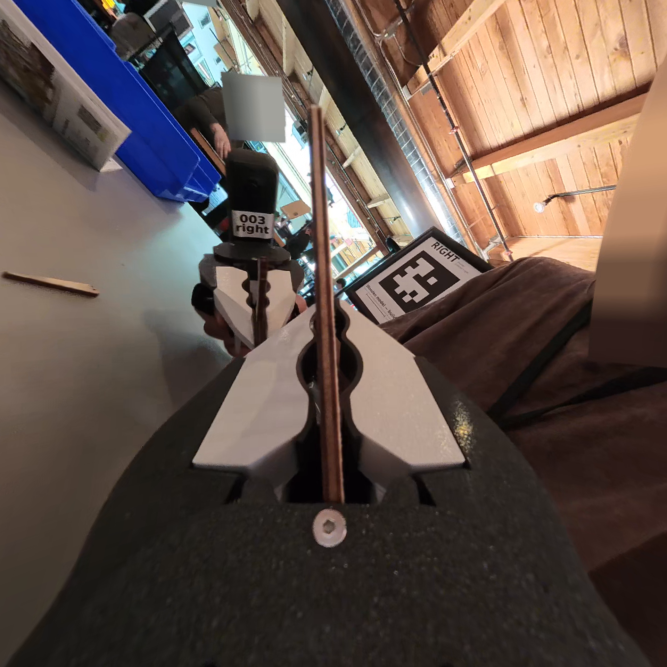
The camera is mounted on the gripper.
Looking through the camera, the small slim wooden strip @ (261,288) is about 182 millimetres away.
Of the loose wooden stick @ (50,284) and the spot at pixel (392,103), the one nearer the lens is the loose wooden stick @ (50,284).
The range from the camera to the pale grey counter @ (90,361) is 164 millimetres.
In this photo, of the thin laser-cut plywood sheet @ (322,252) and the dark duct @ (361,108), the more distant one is the dark duct.
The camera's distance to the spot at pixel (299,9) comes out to 3346 millimetres.
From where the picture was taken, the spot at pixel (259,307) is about 184 millimetres away.
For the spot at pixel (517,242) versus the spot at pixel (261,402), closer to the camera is the spot at pixel (261,402).
